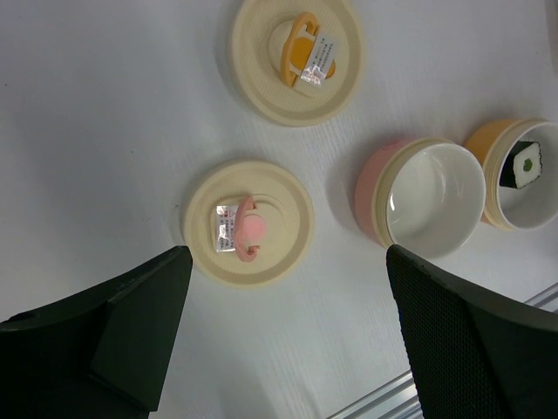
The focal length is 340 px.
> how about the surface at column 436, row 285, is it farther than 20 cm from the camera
nope
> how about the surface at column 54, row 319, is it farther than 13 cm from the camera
nope
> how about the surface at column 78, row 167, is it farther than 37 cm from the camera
nope
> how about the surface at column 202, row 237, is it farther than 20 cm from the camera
yep
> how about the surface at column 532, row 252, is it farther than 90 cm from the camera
nope
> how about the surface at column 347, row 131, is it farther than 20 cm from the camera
yep
